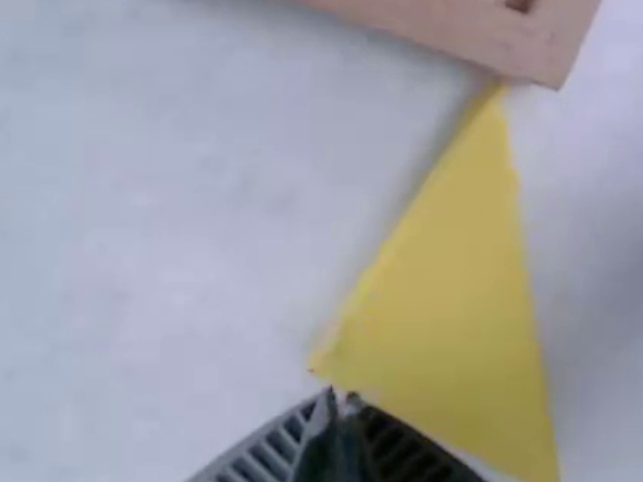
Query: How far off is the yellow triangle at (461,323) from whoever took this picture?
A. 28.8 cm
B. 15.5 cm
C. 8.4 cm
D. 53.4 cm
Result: B. 15.5 cm
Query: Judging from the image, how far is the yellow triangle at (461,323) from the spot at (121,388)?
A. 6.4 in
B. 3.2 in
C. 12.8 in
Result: B. 3.2 in
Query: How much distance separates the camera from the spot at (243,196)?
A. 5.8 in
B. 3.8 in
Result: A. 5.8 in
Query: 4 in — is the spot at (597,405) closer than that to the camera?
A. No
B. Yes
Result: A. No
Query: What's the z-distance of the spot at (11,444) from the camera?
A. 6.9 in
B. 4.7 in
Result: A. 6.9 in
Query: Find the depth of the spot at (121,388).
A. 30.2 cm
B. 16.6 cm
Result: B. 16.6 cm
